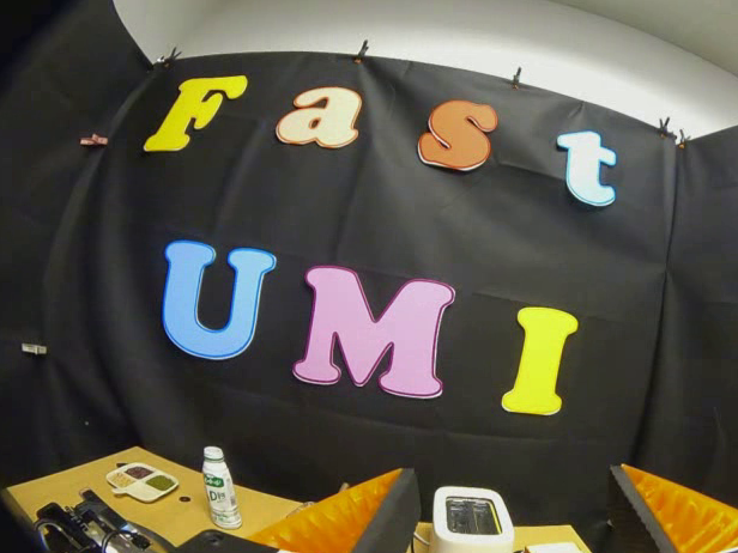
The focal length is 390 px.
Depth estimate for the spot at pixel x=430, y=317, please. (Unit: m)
I'd estimate 0.938 m.
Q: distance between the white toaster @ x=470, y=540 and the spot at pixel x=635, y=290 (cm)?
They're about 88.1 cm apart.
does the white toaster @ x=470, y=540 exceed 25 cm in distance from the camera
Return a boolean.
true
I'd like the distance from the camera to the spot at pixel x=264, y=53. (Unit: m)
Roughly 1.103 m from the viewpoint.
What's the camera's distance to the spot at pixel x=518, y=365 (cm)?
88.8 cm or so.
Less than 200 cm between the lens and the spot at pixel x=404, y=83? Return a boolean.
true
